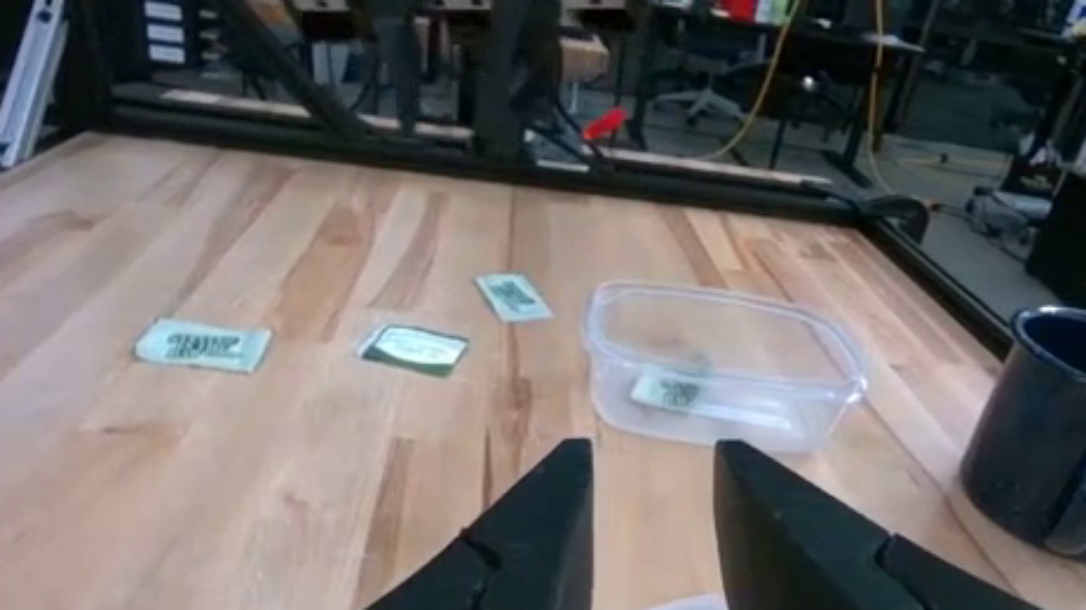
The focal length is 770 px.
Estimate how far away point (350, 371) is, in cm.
39.9
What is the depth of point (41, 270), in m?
0.439
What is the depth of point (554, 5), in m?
0.373
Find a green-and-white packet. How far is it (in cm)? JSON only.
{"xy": [177, 343], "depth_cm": 39.5}
